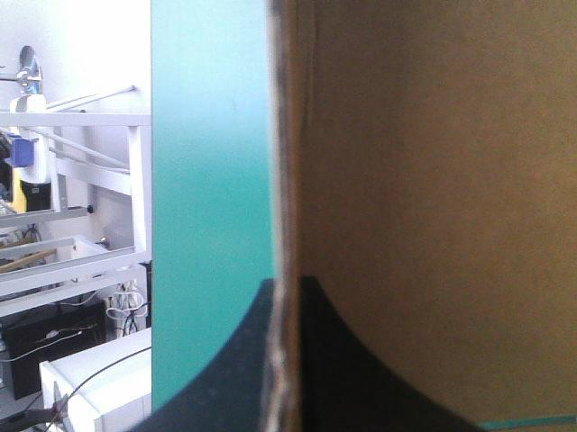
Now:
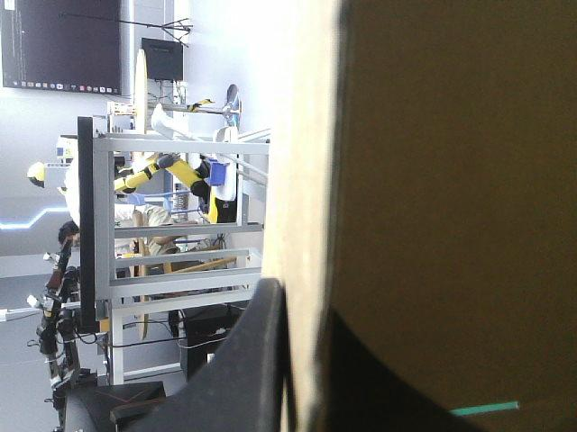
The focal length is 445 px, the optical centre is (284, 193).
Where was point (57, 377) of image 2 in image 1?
out of view
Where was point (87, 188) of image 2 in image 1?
out of view
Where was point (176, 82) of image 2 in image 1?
out of view
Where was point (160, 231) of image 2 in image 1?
out of view
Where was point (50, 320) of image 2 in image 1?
out of view
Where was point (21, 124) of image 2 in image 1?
out of view
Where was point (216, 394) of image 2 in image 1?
on the gripper
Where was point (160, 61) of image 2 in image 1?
out of view
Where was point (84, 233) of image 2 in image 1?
out of view
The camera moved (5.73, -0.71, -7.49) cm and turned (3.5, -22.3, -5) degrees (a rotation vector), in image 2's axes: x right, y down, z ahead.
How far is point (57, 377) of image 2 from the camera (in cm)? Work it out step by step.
Same point in image 1: out of view, so can't triangulate
Estimated depth ≈ 219.1 cm
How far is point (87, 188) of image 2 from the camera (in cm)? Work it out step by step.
Same point in image 1: out of view, so can't triangulate
Estimated depth ≈ 139.8 cm
